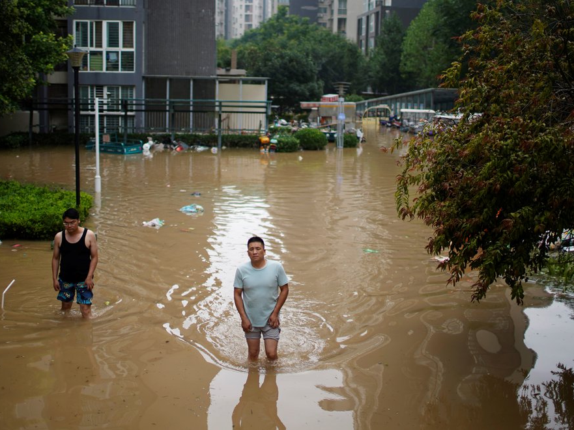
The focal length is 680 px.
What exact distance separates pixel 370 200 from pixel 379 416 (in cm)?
1346

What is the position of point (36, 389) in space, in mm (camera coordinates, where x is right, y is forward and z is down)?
(-2436, 6622, 1706)

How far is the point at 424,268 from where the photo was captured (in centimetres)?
1202

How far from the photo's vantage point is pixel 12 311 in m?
8.85

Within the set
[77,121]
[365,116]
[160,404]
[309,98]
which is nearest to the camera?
[160,404]

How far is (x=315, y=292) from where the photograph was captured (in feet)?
34.5

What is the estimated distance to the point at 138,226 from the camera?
48.9ft

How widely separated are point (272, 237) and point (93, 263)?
6.35 meters

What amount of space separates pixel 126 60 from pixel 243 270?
33941 millimetres

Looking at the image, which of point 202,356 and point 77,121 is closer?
point 202,356

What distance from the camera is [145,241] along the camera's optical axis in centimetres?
1338

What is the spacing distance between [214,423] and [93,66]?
35196 mm

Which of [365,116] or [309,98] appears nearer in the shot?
[309,98]

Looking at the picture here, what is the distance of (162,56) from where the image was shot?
40115 millimetres

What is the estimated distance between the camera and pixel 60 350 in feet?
25.1

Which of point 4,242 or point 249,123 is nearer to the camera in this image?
point 4,242

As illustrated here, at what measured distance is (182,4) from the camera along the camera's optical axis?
39857 mm

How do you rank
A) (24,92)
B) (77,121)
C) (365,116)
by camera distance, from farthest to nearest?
(365,116) > (24,92) > (77,121)

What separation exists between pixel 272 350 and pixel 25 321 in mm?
3328

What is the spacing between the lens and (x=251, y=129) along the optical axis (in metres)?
38.9

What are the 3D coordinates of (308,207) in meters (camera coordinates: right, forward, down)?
(0.57, 18.17, -0.21)

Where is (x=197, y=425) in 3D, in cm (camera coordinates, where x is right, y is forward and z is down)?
(-80, 612, 189)

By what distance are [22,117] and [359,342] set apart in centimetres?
3468
